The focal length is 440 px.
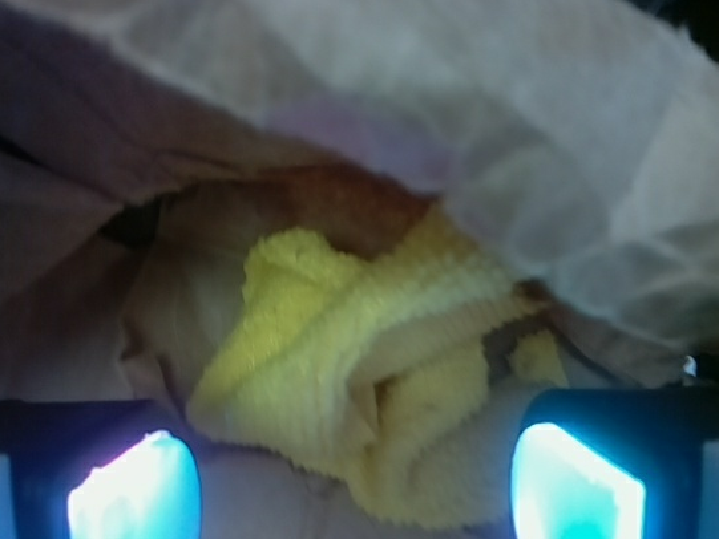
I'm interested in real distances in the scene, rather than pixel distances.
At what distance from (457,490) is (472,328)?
0.126ft

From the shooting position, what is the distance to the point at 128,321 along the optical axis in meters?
0.102

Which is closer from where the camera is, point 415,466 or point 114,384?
point 415,466

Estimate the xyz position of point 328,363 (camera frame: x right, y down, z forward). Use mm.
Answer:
(-4, 13, 62)

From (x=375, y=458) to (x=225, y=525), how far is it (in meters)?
0.050

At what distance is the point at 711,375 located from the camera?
107mm

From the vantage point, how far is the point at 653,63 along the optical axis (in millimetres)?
34

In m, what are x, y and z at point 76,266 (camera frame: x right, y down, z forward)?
(-0.075, -0.001, 0.110)

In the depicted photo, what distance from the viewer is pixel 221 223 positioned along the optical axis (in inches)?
4.51

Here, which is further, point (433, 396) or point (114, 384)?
point (114, 384)

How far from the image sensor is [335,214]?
119 millimetres

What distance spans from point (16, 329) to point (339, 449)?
8.7 centimetres

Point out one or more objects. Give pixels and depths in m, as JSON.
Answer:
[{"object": "paper wall", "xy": [468, 97], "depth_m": 0.029}, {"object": "yellow cloth", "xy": [374, 377], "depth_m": 0.087}]

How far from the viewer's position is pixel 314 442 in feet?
0.257

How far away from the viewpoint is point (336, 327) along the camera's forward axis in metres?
0.061

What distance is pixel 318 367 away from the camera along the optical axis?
64mm

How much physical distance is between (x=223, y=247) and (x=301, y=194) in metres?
0.025

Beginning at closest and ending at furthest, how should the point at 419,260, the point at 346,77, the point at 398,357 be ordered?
the point at 346,77 < the point at 419,260 < the point at 398,357
